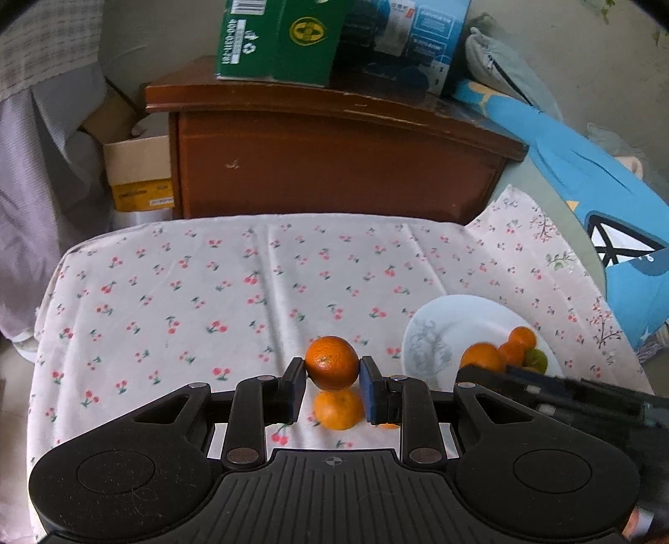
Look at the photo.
Say the depth of the surface at (565,87). (in metres) Answer in a sentence.
From where the picture was taken, the surface at (565,87) is about 0.628 metres away.

Say the depth of the surface at (253,235). (in metres) Answer in a sentence.
From where the picture was taken, the surface at (253,235) is about 0.348 metres away.

Say the depth of the surface at (311,371). (in metres) Answer in a sentence.
From where the picture was taken, the surface at (311,371) is about 0.144 metres away.

Say the depth of the surface at (200,299). (in metres) Answer in a sentence.
From where the picture was taken, the surface at (200,299) is about 0.276 metres away.

Say the depth of the surface at (396,145). (in metres) Answer in a sentence.
From where the picture was taken, the surface at (396,145) is about 0.346 metres away.

Say the depth of the surface at (545,209). (in metres) Answer in a sentence.
From where the picture was taken, the surface at (545,209) is about 0.354 metres away.

Let me know the depth of the surface at (214,74). (in metres) Answer in a sentence.
From where the picture was taken, the surface at (214,74) is about 0.263 metres away.

How far apart are the surface at (545,209) and the surface at (200,299) in real space, point to point (metres)? Answer in a sentence.
The 3D distance between the surface at (545,209) and the surface at (200,299) comes to 0.445 metres.

